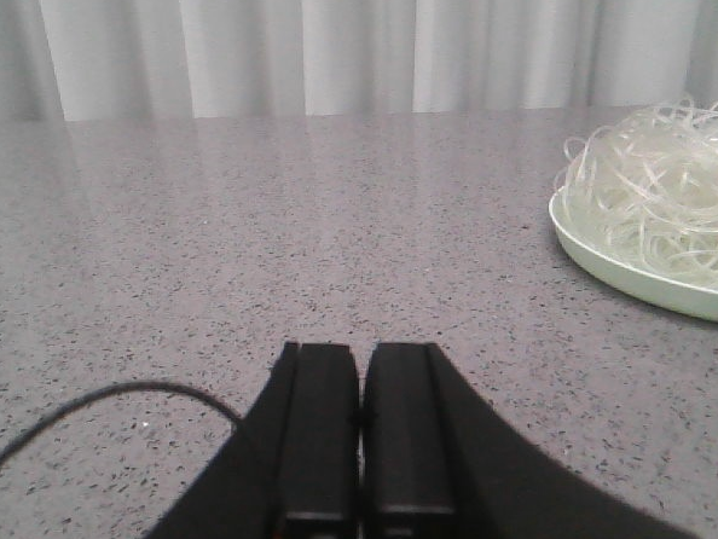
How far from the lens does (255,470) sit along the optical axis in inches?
3.03

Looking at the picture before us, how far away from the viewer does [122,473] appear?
0.206 meters

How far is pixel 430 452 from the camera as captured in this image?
0.087 metres

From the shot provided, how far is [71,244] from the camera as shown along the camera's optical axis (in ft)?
1.249

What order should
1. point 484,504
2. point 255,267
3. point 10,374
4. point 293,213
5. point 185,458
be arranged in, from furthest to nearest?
point 293,213 > point 255,267 > point 10,374 > point 185,458 > point 484,504

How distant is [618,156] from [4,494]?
0.980 ft

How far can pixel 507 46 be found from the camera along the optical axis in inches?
26.53

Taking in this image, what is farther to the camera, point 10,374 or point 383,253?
point 383,253

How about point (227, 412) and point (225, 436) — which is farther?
point (225, 436)

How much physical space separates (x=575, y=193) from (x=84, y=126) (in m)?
0.559

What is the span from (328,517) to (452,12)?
655 millimetres

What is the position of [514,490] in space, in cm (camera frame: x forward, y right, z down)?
(7.1, 1.8, 2.6)

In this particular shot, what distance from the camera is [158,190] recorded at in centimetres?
46.8

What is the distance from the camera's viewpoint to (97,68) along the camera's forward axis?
26.48 inches

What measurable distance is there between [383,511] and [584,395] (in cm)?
17.7

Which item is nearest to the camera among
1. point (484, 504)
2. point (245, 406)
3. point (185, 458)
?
point (484, 504)

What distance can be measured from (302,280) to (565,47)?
485 mm

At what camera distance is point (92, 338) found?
280 mm

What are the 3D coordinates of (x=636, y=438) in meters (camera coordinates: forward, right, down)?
(0.211, 0.097, 0.059)

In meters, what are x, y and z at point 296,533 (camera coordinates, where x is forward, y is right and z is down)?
(0.073, -0.007, 0.032)

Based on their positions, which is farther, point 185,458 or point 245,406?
point 245,406

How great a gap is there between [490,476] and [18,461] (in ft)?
0.655

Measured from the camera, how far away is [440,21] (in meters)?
0.636
